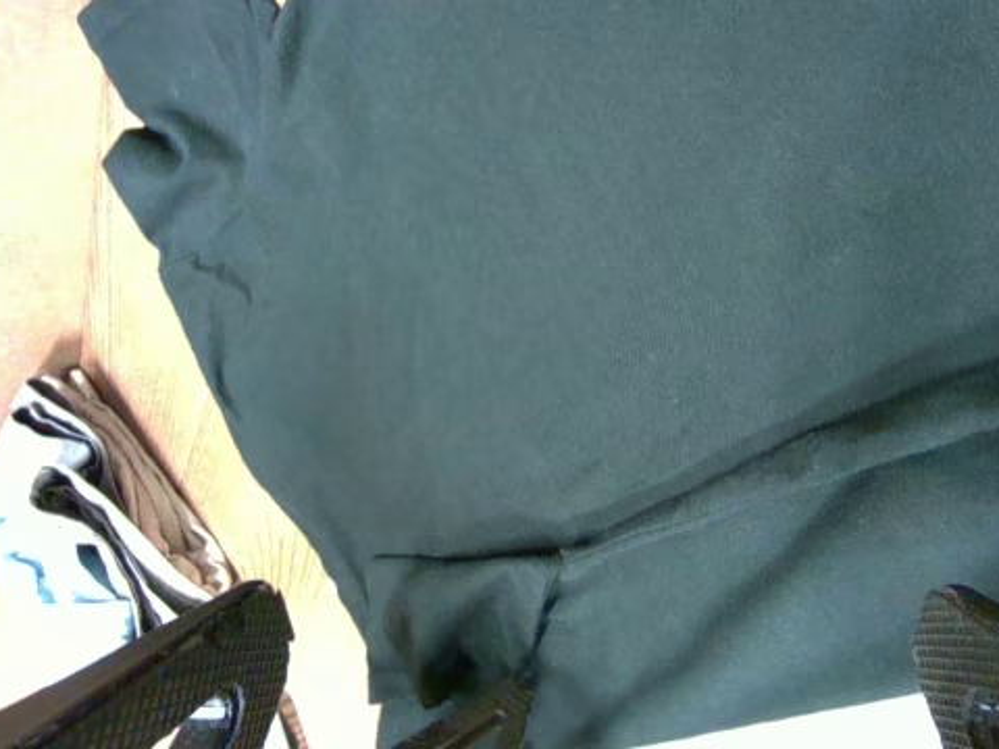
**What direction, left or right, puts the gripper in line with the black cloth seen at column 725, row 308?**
right

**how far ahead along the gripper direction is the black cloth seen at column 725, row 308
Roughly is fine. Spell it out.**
fourteen centimetres

